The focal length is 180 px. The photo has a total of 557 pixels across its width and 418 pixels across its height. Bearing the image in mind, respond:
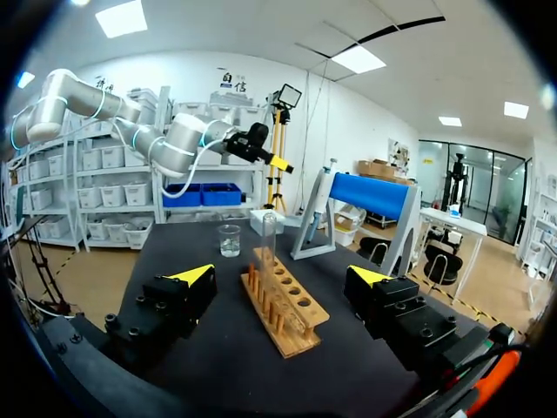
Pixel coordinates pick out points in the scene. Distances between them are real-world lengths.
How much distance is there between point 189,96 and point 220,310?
98.01 inches

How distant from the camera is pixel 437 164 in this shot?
13.349 ft

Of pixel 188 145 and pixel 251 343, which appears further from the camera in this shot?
pixel 188 145

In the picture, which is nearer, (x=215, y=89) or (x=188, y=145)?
(x=188, y=145)

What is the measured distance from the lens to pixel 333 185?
1.519 ft

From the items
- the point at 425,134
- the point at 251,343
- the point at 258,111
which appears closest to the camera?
the point at 251,343

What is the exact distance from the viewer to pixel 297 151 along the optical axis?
2.746 meters

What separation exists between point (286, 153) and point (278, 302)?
2.576 m

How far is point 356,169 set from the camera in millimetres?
3416

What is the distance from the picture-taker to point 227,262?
1.602 feet

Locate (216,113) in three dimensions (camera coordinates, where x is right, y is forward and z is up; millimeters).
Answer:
(-687, 1664, 932)

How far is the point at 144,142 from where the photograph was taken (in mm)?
401

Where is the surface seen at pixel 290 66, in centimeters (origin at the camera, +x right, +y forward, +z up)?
(12.5, 232.5, 216.3)

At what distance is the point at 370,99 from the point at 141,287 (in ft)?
14.460

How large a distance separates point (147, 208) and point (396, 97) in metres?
4.491

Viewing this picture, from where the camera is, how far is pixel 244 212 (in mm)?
2483

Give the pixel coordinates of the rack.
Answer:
(284,306)

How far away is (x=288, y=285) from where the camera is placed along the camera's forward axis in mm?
294
